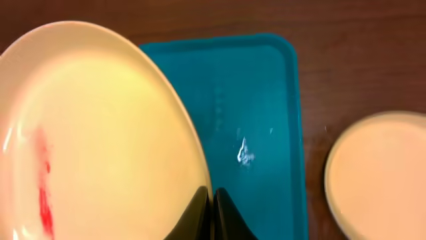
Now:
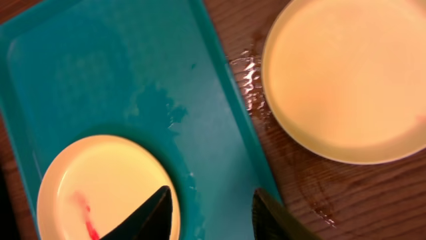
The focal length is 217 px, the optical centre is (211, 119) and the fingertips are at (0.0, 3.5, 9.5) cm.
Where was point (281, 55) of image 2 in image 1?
[342, 155]
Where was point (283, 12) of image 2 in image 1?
[355, 125]
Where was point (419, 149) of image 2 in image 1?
out of view
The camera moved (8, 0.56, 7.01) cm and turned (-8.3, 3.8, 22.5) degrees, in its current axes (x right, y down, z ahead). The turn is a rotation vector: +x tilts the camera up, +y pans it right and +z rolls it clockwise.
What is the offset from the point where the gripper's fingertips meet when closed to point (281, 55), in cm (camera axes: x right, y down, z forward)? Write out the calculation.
Same point in image 1: (342, 155)
Lens distortion: small
Corrected for the turn = (342, 155) rotated by (8.3, -3.8, -22.5) degrees = (321, 75)
Disparity in x = 321 - 281 = 40 px
Pixels from centre = 321 - 211 = 110 px
Depth = (focal length * move right - pixels from centre * move ahead) / disparity = (217 * 8 - 110 * 7.01) / 40 = (1736 - 771.1) / 40 = 964.9 / 40 = 24.1 cm
Right of the camera ~ 8.0 cm
Down from the camera ~ -7.1 cm
Offset = (right, down, depth) - fingertips = (8.0, -7.1, 24.1) - (0.0, 3.5, 9.5) = (8.0, -10.6, 14.6) cm
Is that point where the fingertips would close? no
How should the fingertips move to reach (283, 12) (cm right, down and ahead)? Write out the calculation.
Same point in image 1: (355, 125)
Lens distortion: small
Corrected for the turn = (355, 125) rotated by (8.3, -3.8, -22.5) degrees = (324, 42)
Disparity in x = 324 - 283 = 41 px
Pixels from centre = 324 - 211 = 113 px
Depth = (focal length * move right - pixels from centre * move ahead) / disparity = (217 * 8 - 113 * 7.01) / 41 = (1736 - 792.13) / 41 = 943.87 / 41 = 23.0 cm
Right of the camera ~ 7.8 cm
Down from the camera ~ -11.5 cm
Offset = (right, down, depth) - fingertips = (7.8, -11.5, 23.0) - (0.0, 3.5, 9.5) = (7.8, -15.0, 13.5) cm
Is that point where the fingertips would close? no
